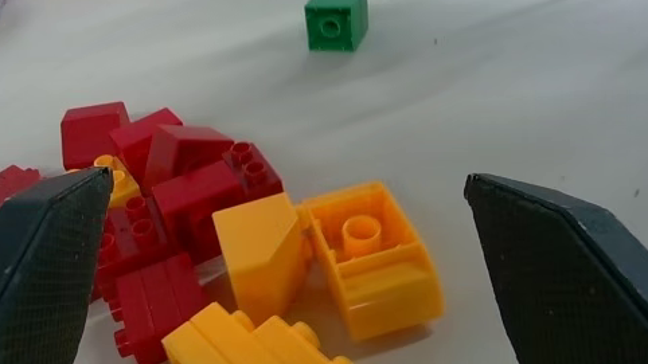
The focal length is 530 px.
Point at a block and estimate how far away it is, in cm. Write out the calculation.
Position in the image: (338, 16)
Edge pixels: (305, 18), (367, 18)
Size in the image = 367 − 305 = 62 px
Physical size ≈ 4.3 cm
Distance from the camera = focal length × physical size ÷ size in the image = 530 × 4.3 ÷ 62 = 36.8 cm
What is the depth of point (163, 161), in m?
0.23
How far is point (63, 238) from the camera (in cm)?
7.7
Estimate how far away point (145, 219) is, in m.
0.21
